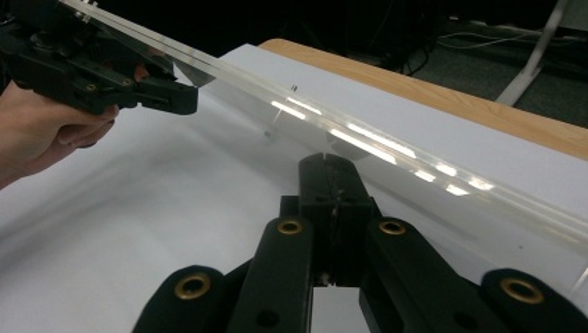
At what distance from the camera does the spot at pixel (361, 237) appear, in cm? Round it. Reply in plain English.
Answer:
In camera coordinates, the spot at pixel (361, 237) has a depth of 8 centimeters.
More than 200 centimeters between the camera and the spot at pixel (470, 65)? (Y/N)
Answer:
N
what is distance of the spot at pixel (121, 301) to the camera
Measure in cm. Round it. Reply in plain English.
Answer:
The spot at pixel (121, 301) is at a depth of 25 centimeters.
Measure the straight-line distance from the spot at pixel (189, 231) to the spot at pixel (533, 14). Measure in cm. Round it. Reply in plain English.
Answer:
Measured in 3D, the distance from the spot at pixel (189, 231) to the spot at pixel (533, 14) is 207 centimeters.
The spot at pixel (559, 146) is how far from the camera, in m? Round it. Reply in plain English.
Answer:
The z-distance from the camera to the spot at pixel (559, 146) is 0.35 meters.
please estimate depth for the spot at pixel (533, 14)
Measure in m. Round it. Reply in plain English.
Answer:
Looking through the camera, the spot at pixel (533, 14) is about 1.59 meters away.
